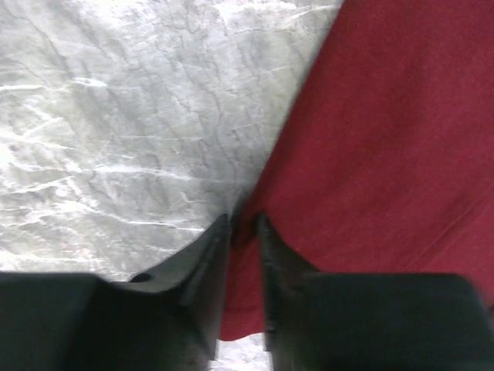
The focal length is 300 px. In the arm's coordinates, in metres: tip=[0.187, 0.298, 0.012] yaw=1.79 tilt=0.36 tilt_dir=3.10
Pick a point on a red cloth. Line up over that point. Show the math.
Red cloth: at (374, 183)
Going straight down, the gripper lands at: (242, 221)
Offset right in the picture ≈ 0.063 m
Offset up in the picture ≈ 0.019 m
Picture right, in the arm's axes = (cos(yaw), sin(yaw)) = (cos(1.79), sin(1.79)) = (-0.217, 0.976)
Picture up, in the arm's axes = (-sin(yaw), cos(yaw)) = (-0.976, -0.217)
Move = offset right × picture right + offset up × picture up = 0.063 × (-0.217, 0.976) + 0.019 × (-0.976, -0.217) = (-0.032, 0.057) m
New position = tip + move = (0.187, 0.298) + (-0.032, 0.057) = (0.155, 0.355) m
Distance to move = √((-0.032)² + 0.057²) = 0.065 m
Lined up before moving (within 0.02 m)? 0.065 ≥ 0.02, so no
